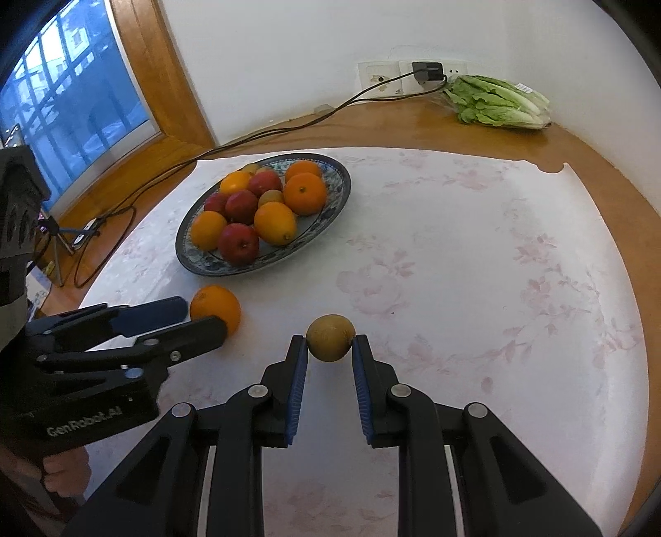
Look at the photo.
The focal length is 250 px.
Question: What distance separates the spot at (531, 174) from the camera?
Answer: 20.5 cm

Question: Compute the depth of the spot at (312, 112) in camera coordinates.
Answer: 45.5 cm

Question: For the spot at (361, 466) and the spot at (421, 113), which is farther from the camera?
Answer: the spot at (421, 113)

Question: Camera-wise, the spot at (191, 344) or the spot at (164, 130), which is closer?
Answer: the spot at (191, 344)

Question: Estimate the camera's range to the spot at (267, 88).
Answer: 39.5 cm

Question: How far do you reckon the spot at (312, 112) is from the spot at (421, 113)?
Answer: 22.4 cm

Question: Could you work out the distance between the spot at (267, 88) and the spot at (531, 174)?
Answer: 47.9 cm

